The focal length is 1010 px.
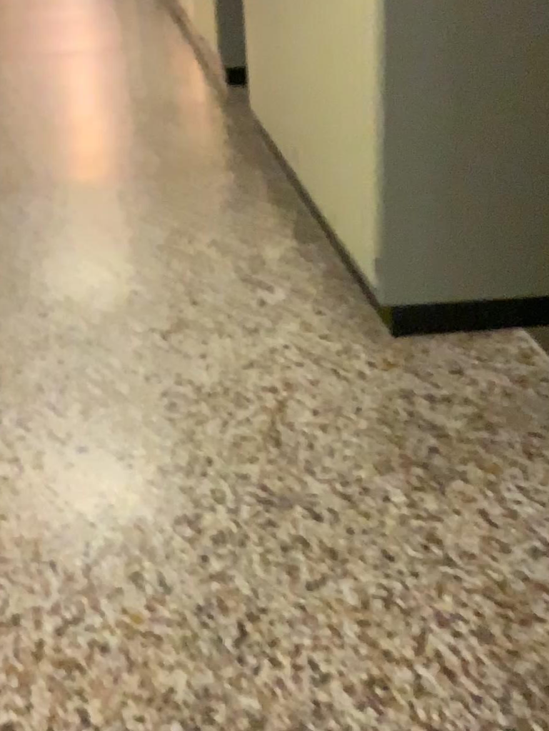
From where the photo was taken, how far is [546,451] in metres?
2.32

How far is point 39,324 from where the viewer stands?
312 centimetres

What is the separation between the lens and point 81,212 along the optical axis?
4077 millimetres

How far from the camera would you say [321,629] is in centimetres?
182

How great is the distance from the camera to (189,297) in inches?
128

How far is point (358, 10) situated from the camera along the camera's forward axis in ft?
8.61

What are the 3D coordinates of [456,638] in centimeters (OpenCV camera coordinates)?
(33, 49, 178)

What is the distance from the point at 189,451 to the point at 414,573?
692mm

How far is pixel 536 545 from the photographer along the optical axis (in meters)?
2.01

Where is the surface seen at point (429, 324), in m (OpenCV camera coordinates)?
(0.44, -0.12, 2.87)

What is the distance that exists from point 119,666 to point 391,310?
4.61ft

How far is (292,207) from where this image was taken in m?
3.93

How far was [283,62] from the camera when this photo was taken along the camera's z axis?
151 inches

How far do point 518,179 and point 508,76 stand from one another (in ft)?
0.89

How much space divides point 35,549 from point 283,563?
0.53 metres

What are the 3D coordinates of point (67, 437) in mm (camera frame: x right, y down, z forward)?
(-512, 179, 2503)

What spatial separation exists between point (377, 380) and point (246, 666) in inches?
42.5
